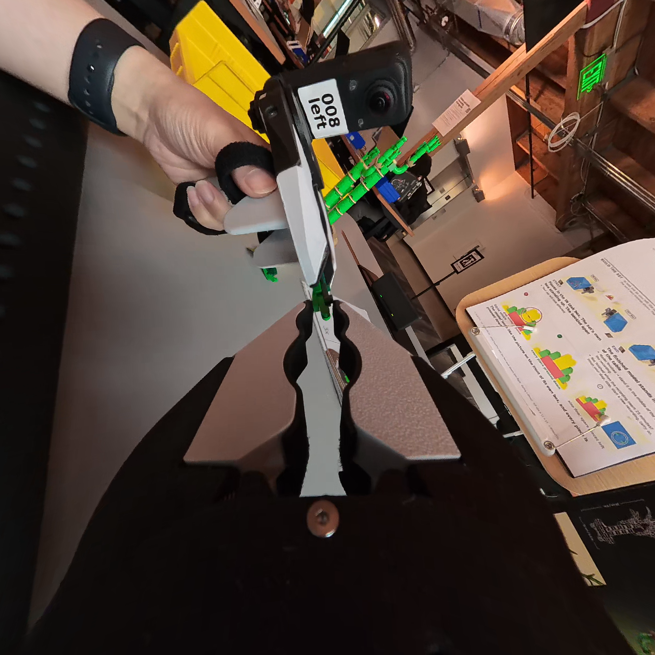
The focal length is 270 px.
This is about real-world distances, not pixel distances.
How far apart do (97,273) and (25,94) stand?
0.136m

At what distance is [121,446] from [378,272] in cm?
71.4

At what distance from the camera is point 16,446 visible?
104 mm

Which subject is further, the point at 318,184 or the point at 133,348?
the point at 318,184

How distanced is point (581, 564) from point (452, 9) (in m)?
6.167

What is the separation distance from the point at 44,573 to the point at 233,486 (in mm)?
117

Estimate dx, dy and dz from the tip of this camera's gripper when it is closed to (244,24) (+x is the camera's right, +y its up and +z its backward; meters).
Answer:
(-0.362, 1.311, -1.046)

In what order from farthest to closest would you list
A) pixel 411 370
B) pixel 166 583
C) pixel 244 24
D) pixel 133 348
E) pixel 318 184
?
pixel 244 24 → pixel 318 184 → pixel 133 348 → pixel 411 370 → pixel 166 583

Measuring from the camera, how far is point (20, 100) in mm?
184

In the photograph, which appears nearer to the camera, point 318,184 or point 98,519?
point 98,519

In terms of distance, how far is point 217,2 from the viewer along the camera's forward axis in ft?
3.624

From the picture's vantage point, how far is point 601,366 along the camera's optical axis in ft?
1.354

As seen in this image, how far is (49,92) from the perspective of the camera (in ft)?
0.619

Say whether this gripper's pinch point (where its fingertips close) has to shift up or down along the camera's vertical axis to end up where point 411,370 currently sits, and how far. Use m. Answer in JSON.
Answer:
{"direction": "down", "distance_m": 0.027}

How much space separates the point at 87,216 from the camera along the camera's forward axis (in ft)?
0.655

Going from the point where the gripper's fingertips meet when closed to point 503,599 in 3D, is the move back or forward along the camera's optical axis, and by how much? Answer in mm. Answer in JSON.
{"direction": "back", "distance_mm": 112}

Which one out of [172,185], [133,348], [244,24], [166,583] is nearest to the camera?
[166,583]

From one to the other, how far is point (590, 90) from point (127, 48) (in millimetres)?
4895

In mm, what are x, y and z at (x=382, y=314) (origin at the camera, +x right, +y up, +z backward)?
(121, 28, -605)

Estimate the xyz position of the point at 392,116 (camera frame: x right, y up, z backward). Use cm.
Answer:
(4.9, 15.8, -20.6)

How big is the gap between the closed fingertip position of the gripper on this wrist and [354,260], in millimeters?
530

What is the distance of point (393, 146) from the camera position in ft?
1.148

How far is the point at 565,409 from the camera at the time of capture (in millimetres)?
407

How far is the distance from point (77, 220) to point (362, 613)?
263mm

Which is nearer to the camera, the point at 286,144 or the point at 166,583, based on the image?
the point at 166,583

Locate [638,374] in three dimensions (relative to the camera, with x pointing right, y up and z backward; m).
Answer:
(0.446, -0.068, -0.393)

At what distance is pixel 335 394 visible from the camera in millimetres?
316
